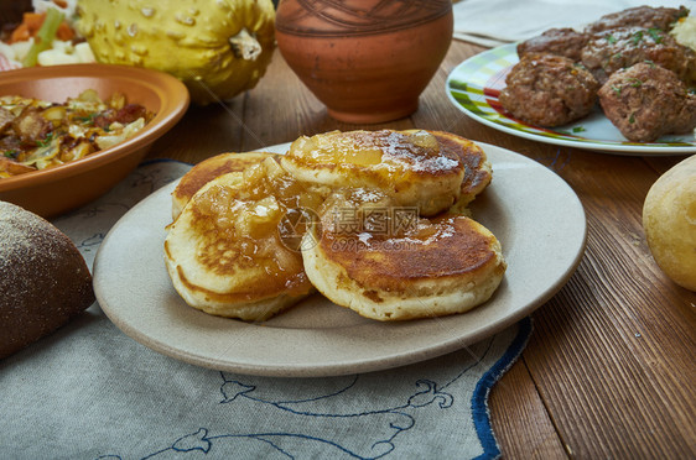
1. distance from camera to the stack of pancakes?
[1] 48.5 centimeters
[2] 23.6 centimeters
[3] 99.8 centimeters
1
2. What's the straight distance from the stack of pancakes at pixel (336, 226) over to the golden pancake at pixel (401, 261)?
[1] 12.3 centimeters
[2] 4.2 centimeters
[3] 21.2 centimeters
[4] 7.2 centimeters
2
3. What's the depth to the golden pancake at pixel (401, 261)?
[1] 132.8 centimeters
[2] 224.7 centimeters
[3] 46.4 centimeters
[4] 78.5 centimeters
3
4. Compute the depth of the beige ceramic plate at pixel (328, 325) in camera coordinates.
[1] 48.3 centimeters
[2] 96.1 centimeters
1
5. Give the 3D distance separating the spot at (367, 294) and the beige ceramic plate at pixel (328, 325).
[1] 2.0 centimeters
[2] 3.5 centimeters
2
6. Let me know whether the spot at (198, 336) is farther from the camera than 20 centimeters.
[1] No
[2] Yes
2
7. I want to know how far the spot at (323, 276) is from the camera.
[1] 47.4 centimeters
[2] 71.2 centimeters
[3] 21.0 centimeters
[4] 31.6 centimeters
1
8. Are the camera and the spot at (367, 294) separated by more than 20 centimeters?
[1] Yes
[2] No
1
